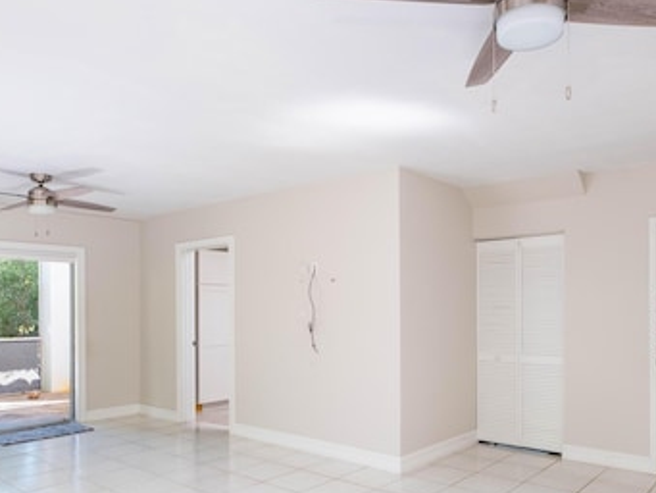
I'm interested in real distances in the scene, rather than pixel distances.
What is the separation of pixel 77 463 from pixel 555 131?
4735 millimetres

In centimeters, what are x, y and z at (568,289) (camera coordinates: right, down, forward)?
(212, 38, 461)

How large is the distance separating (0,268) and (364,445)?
9288 millimetres

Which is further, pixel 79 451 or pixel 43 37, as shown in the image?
pixel 79 451

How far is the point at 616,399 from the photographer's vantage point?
4228 mm

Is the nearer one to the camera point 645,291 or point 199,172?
point 645,291

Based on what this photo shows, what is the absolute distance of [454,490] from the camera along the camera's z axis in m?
3.80

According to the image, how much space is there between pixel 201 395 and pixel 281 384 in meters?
2.82

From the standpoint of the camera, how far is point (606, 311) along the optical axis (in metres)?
4.37

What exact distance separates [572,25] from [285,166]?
8.94ft

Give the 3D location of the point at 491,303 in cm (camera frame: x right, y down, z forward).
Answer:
(161, 56, 520)

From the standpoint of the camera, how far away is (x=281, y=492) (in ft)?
12.8

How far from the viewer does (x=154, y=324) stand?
23.1 ft

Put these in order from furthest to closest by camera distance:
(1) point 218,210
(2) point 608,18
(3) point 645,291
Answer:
(1) point 218,210 > (3) point 645,291 > (2) point 608,18

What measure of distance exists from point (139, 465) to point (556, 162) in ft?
14.2

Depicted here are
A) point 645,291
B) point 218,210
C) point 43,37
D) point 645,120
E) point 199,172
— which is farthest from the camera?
point 218,210

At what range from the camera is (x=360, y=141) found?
3.94 m

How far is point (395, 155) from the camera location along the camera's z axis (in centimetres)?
424

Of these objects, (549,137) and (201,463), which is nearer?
(549,137)

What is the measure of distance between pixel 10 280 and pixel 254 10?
1058 centimetres

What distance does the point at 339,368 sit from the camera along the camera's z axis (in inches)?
189

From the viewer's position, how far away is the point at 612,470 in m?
4.09

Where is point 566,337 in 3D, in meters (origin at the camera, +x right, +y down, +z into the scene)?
(2.11, 0.81, 4.58)
